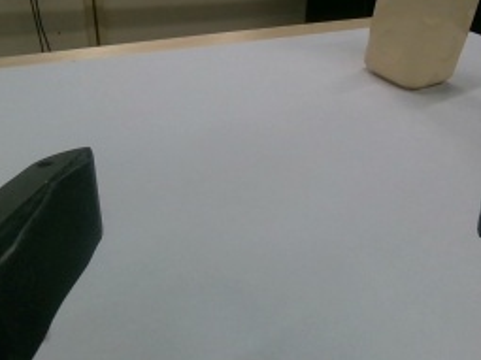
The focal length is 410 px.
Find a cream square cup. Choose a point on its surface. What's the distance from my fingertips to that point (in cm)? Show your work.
Where the fingertips would meet: at (284, 163), depth ≈ 11.4 cm
Cream square cup: at (425, 8), depth ≈ 39.4 cm
Forward = object depth − fingertip depth = 39.4 − 11.4 = 28.0 cm
Right of the fingertips ≈ 16.0 cm
Down from the fingertips ≈ -13.1 cm
Total distance = √(forward² + right² + down²) = √(28.0² + 16.0² + (-13.1)²) = 34.8 cm
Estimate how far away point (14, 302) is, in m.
0.062
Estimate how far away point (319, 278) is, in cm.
21.8
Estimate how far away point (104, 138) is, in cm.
31.5
